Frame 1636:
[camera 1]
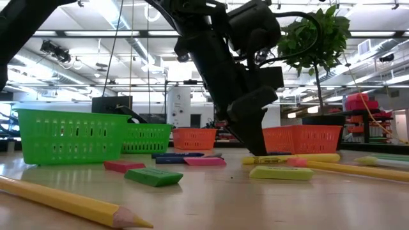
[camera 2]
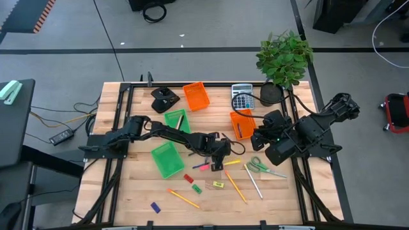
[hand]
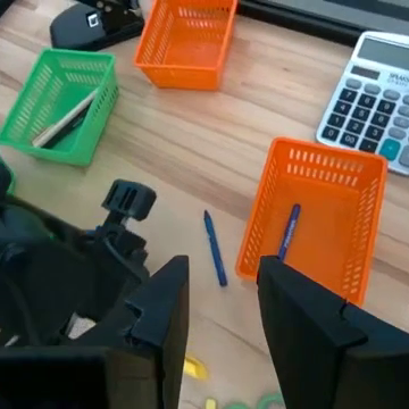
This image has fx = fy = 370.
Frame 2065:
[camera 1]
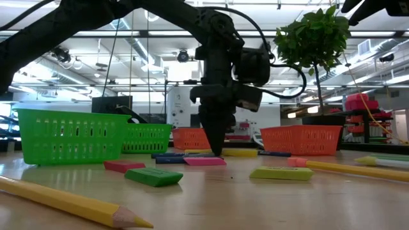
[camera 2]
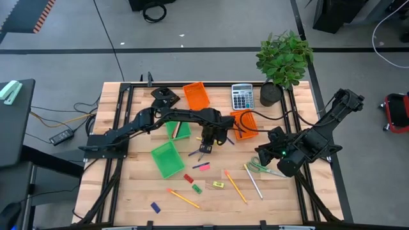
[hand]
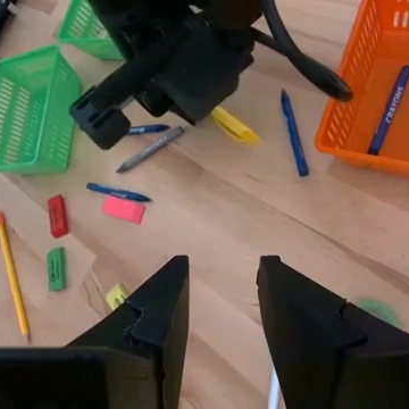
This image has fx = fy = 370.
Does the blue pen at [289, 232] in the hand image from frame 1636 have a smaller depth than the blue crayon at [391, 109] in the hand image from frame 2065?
nope
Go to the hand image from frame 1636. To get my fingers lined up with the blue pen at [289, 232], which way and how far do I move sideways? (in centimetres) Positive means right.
9.2
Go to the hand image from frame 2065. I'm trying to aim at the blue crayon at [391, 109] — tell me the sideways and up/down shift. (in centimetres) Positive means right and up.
15.0, 2.6
